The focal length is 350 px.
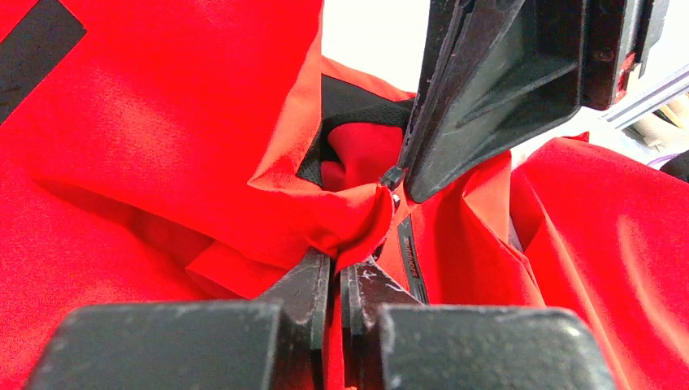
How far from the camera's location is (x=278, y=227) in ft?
0.442

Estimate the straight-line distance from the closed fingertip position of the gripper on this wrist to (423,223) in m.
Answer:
0.135

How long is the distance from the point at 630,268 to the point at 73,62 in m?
0.410

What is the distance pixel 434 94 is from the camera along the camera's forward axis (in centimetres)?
13.0

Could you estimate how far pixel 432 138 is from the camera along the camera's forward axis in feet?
0.429

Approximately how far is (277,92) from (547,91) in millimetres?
112

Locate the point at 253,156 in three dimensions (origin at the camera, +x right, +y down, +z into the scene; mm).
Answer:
(-39, -18, 145)

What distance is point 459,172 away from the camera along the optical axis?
5.67 inches

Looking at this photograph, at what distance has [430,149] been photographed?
13.3 cm

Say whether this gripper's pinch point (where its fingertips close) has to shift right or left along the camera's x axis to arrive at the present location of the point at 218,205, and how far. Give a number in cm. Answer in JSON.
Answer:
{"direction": "left", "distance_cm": 5.0}

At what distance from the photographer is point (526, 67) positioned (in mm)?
134

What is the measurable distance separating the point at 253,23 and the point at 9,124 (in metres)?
0.116

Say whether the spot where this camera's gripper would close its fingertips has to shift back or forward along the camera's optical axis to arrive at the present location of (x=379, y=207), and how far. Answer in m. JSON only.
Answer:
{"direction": "back", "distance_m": 0.040}

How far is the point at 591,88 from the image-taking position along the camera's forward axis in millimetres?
135

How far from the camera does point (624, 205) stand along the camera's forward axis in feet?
1.069

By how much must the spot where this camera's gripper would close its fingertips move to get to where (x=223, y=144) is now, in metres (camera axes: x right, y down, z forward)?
(-0.051, -0.042, 0.000)

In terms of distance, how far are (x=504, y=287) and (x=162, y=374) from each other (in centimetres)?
22.1

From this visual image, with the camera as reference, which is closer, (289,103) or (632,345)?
(289,103)

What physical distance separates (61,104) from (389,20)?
36.6cm

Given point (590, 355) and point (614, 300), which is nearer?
point (590, 355)

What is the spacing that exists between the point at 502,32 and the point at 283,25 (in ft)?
0.282

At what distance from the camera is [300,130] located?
0.410 feet

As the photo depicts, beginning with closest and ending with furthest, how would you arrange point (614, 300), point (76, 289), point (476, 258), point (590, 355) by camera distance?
point (590, 355), point (76, 289), point (476, 258), point (614, 300)

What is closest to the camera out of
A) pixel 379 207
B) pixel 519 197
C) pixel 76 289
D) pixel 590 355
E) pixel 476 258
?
pixel 590 355

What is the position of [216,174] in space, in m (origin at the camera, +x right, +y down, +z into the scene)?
(-0.054, -0.010, 0.146)

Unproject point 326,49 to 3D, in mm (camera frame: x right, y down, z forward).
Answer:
(-19, -139, 326)

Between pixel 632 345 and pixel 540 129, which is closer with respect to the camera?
pixel 540 129
